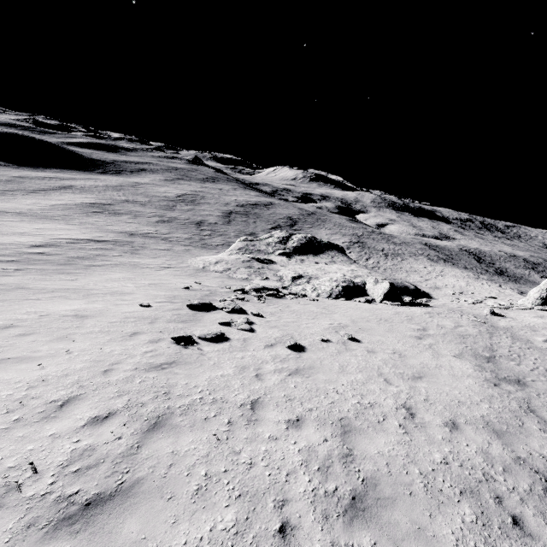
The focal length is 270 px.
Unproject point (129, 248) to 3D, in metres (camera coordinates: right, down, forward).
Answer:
(-17.10, -2.99, 32.47)

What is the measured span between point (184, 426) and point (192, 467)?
1.02 m

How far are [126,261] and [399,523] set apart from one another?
27.4m

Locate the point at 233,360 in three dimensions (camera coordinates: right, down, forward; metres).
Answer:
(-1.30, 2.83, 8.92)

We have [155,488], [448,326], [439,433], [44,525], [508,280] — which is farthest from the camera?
[508,280]

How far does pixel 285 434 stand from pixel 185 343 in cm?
532

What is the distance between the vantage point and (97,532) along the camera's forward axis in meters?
3.65

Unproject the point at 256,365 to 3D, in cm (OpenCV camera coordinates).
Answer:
(-53, 293, 873)

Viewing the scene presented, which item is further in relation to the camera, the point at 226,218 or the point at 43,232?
the point at 226,218

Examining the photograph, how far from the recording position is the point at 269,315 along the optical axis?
48.1 feet

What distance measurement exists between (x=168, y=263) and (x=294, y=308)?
17043 millimetres

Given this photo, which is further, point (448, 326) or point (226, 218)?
point (226, 218)

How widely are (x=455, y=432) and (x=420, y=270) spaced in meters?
52.7

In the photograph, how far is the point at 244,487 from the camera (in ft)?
15.0

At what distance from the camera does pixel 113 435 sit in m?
5.25

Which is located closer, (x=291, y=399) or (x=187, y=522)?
(x=187, y=522)

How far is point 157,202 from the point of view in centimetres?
7194

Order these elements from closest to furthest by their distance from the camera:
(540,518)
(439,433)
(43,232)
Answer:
(540,518) → (439,433) → (43,232)

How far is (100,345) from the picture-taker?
29.2 feet

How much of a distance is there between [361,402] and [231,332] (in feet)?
19.4

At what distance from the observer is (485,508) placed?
487 centimetres

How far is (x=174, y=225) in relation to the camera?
54.7 m

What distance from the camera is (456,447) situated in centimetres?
621
